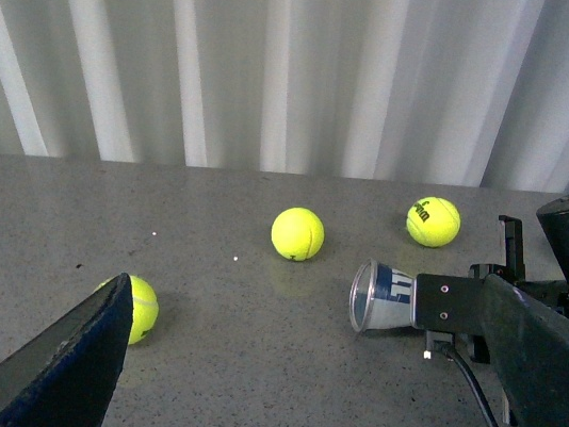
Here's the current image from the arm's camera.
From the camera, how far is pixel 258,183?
721 millimeters
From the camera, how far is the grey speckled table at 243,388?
390 millimeters
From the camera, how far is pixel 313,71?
661 millimeters
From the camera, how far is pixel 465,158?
729 millimeters
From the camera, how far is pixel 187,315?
458 millimeters
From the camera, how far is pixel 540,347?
84 millimeters
